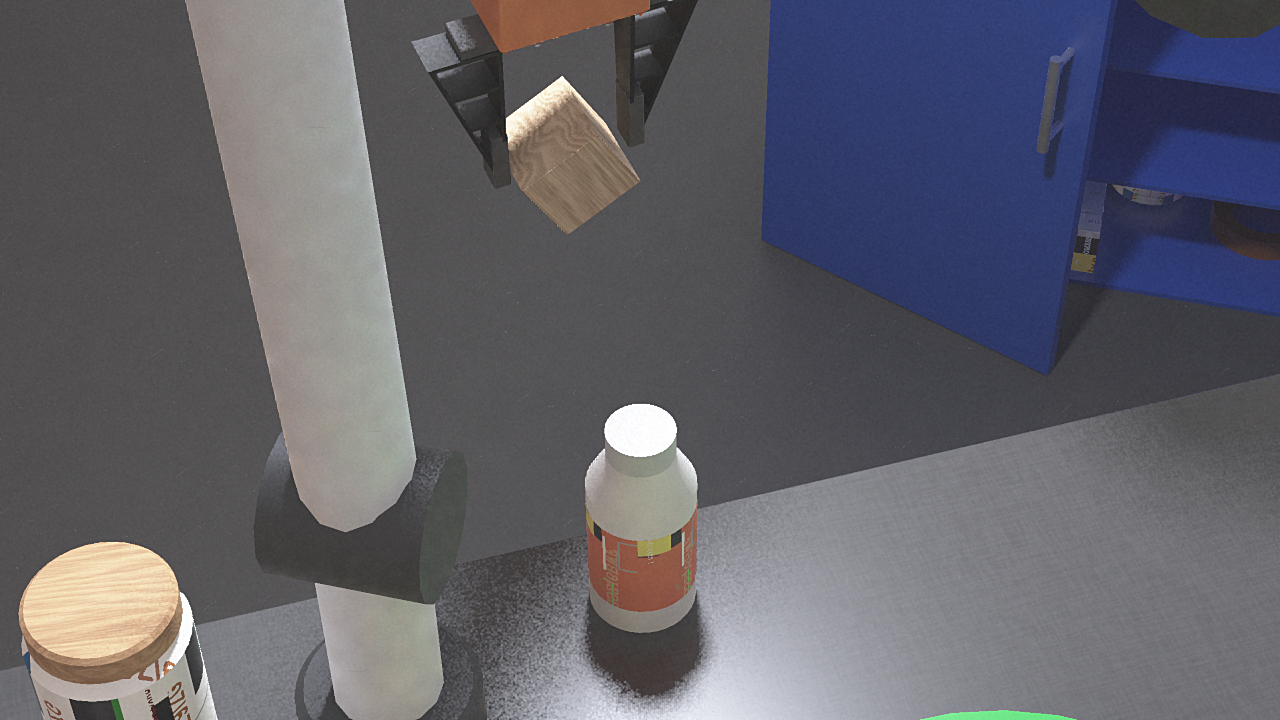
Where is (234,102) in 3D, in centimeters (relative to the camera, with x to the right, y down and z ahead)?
(-12.1, -7.7, 67.4)

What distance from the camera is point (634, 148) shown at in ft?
8.28

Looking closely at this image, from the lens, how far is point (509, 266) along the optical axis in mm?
2390

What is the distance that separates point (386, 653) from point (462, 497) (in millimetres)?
70

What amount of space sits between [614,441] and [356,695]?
147mm

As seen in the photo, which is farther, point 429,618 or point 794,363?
point 794,363

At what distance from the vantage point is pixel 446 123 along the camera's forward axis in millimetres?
2558

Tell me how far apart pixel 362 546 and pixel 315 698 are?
128 millimetres

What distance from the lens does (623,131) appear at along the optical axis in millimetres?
1093

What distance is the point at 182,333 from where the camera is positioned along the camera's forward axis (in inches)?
91.49

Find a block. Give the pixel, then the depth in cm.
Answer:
[566, 157], 105.9 cm

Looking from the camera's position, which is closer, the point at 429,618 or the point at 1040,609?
the point at 429,618

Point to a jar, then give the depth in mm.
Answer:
(112, 638), 827 mm

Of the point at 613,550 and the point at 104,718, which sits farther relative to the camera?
the point at 613,550

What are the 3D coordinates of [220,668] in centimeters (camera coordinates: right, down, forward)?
(-18.3, 13.5, 98.6)

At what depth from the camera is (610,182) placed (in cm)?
108.3

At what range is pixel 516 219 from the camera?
244.3 centimetres

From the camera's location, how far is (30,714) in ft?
3.18

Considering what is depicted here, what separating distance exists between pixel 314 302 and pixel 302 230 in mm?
34
